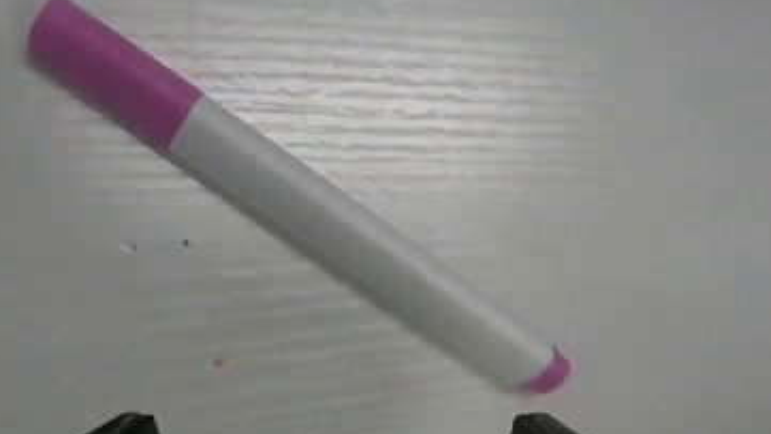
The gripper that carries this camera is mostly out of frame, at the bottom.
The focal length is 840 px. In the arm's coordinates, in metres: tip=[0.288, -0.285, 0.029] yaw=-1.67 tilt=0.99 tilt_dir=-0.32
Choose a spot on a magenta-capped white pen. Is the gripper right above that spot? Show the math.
Magenta-capped white pen: at (75, 48)
Spot straight below the gripper: (306, 425)
Error right in the image ~ -0.045 m
Error up in the image ~ 0.068 m
Image right, in the arm's axes = (cos(yaw), sin(yaw)) = (cos(-1.67), sin(-1.67)) = (-0.099, -0.995)
Image up, in the arm's axes = (-sin(yaw), cos(yaw)) = (0.995, -0.099)
Move = error right * image right + error up * image up = -0.045 * (-0.099, -0.995) + 0.068 * (0.995, -0.099) = (0.072, 0.038) m
Target = tip + move = (0.288, -0.285) + (0.072, 0.038) = (0.360, -0.247) m
Length of the move = sqrt(0.072**2 + 0.038**2) = 0.081 m
Lined up (within 0.02 m)? 0.081 >= 0.02, so no
